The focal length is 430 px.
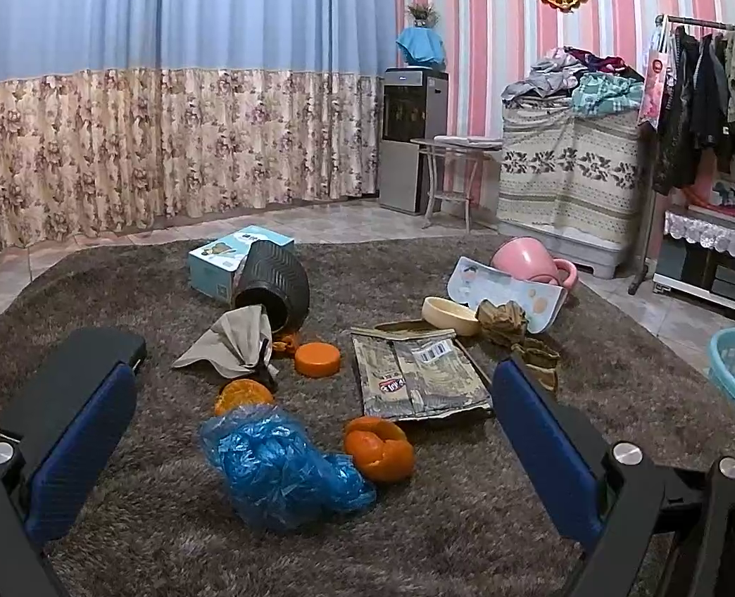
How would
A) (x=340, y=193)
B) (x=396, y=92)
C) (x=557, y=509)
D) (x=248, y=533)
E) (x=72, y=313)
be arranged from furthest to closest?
1. (x=340, y=193)
2. (x=396, y=92)
3. (x=72, y=313)
4. (x=248, y=533)
5. (x=557, y=509)

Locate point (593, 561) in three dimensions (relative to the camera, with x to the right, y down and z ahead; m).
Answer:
(0.035, 0.041, 0.051)

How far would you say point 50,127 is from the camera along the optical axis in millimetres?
1648

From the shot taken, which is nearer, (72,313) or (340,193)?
(72,313)

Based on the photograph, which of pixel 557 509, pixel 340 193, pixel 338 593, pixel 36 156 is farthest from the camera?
pixel 340 193

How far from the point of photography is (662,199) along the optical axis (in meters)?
1.858

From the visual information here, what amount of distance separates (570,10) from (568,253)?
1479mm

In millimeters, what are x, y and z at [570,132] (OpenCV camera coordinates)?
(1031, -777, 1875)

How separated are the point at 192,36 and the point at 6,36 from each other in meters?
1.085

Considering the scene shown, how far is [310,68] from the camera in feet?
8.430

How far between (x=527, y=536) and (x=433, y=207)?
282.2 centimetres

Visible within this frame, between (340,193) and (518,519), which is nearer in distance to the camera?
(518,519)

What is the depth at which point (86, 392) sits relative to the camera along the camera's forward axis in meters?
0.079

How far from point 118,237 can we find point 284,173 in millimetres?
1171

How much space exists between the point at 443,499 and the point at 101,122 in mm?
2365

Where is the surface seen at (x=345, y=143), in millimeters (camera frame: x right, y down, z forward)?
(-145, -1095, 2962)

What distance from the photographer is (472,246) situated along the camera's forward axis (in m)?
0.632

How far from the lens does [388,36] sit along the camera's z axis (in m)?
2.872

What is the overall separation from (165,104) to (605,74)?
2.402m

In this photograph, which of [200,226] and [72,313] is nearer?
[72,313]

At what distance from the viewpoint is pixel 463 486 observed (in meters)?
0.251

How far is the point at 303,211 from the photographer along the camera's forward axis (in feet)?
9.419

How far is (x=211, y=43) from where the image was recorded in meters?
2.083
